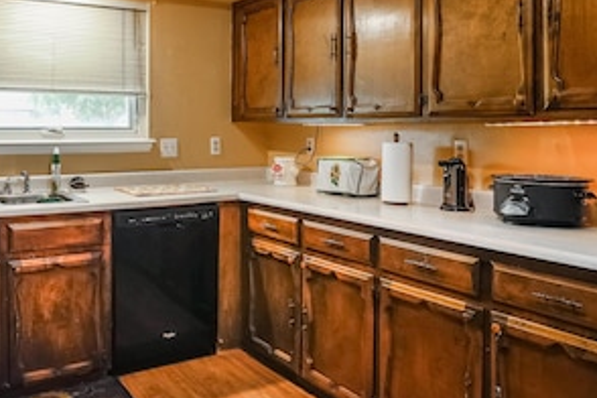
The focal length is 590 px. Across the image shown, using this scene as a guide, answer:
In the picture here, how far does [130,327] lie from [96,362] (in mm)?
231

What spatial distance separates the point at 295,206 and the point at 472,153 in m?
0.85

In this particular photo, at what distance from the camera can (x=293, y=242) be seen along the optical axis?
2.93 m

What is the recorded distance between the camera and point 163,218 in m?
3.01

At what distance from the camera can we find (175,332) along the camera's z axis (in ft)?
10.3

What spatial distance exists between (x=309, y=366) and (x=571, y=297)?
52.7 inches

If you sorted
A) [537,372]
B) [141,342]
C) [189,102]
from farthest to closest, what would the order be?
1. [189,102]
2. [141,342]
3. [537,372]

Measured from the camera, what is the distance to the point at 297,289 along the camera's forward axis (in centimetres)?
293

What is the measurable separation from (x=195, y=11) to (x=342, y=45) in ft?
3.85

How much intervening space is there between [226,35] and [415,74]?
1625mm

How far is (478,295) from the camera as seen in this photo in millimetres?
2137

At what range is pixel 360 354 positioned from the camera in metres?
2.60

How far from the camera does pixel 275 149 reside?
410 centimetres

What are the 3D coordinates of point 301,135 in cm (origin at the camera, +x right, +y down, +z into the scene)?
(0, -42, 388)

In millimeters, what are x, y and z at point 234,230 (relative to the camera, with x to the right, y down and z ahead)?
(-367, 167, 3266)

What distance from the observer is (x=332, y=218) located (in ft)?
8.77

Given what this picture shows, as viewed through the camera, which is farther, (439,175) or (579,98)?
(439,175)

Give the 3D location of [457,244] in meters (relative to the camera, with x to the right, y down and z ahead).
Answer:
(0.54, 0.15, 2.19)

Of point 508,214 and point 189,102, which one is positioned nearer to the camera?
point 508,214

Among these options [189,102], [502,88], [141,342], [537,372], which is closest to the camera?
[537,372]

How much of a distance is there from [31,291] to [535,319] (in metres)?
2.08

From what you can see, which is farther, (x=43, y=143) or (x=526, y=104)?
(x=43, y=143)

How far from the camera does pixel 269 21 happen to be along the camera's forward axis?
11.7 ft
